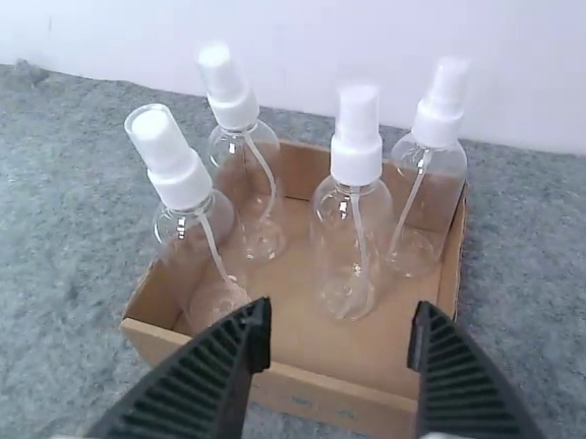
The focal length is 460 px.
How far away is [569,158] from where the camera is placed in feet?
1.17

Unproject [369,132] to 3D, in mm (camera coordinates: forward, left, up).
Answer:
(192, -32, 37)

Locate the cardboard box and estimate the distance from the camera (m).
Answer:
(285, 386), 0.214 m

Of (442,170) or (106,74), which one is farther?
(106,74)

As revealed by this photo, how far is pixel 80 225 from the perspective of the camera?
352 mm

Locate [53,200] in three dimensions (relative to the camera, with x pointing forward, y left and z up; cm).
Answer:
(37.0, 18.7, 1.5)

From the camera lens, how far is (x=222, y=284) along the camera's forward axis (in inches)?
11.62

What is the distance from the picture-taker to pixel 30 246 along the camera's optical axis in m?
0.34

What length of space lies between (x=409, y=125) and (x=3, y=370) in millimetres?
350

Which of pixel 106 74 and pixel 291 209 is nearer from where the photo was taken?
pixel 291 209

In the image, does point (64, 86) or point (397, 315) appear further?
point (64, 86)

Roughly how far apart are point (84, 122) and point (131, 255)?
0.17 m

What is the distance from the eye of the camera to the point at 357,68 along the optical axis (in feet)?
1.27

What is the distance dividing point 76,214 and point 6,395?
138 millimetres

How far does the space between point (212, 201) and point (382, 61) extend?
232 mm

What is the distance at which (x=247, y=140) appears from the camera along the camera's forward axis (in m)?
0.25

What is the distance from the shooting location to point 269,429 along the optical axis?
241mm

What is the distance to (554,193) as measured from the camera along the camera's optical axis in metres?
0.33
